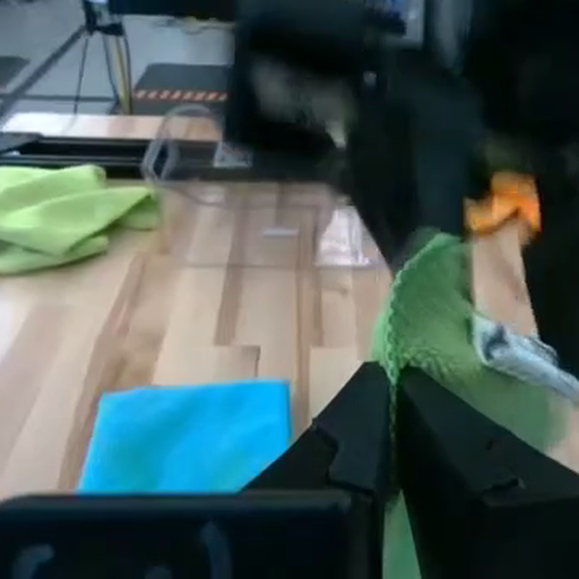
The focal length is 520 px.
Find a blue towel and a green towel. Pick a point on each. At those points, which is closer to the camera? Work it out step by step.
Blue towel: at (185, 439), depth ≈ 38.1 cm
Green towel: at (32, 225), depth ≈ 51.6 cm
Depths: 38.1 < 51.6
Closer to the camera: blue towel
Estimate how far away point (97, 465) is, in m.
0.350
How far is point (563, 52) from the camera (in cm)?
15.7
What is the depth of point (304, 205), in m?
0.622
